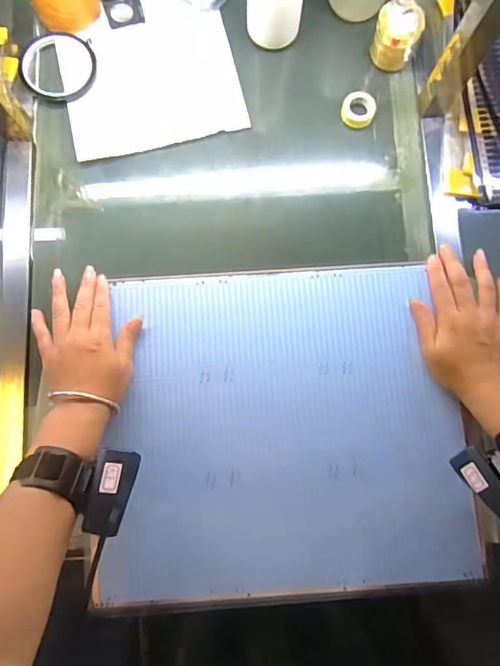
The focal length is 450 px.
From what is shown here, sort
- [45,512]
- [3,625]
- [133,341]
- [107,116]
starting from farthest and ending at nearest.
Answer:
1. [107,116]
2. [133,341]
3. [45,512]
4. [3,625]

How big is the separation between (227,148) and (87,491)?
1.341ft

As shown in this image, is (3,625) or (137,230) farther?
(137,230)

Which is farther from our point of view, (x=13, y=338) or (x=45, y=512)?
(x=13, y=338)

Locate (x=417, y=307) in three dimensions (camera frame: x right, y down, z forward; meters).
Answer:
(0.187, -0.029, 0.502)

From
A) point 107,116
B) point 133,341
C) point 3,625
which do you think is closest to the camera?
point 3,625

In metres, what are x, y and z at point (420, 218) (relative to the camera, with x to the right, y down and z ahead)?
(0.202, -0.136, 0.535)

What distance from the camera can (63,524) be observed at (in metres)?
0.36

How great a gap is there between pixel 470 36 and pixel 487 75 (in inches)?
5.46

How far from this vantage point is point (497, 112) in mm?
541

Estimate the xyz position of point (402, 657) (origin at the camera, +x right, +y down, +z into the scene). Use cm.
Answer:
(24.8, 52.7, 73.6)

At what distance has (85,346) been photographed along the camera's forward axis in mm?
454

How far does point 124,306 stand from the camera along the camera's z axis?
508mm

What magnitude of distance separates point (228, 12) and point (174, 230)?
0.29m

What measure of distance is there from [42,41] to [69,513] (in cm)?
55.8

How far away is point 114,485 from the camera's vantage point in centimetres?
38.1

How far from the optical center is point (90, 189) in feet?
1.74

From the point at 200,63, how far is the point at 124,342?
1.190ft

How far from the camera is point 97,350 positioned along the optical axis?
1.479 ft

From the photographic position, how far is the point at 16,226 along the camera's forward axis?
52.2cm

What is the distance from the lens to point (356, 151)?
0.55m

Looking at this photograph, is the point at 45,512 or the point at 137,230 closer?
the point at 45,512

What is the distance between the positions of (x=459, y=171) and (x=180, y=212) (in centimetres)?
33.5
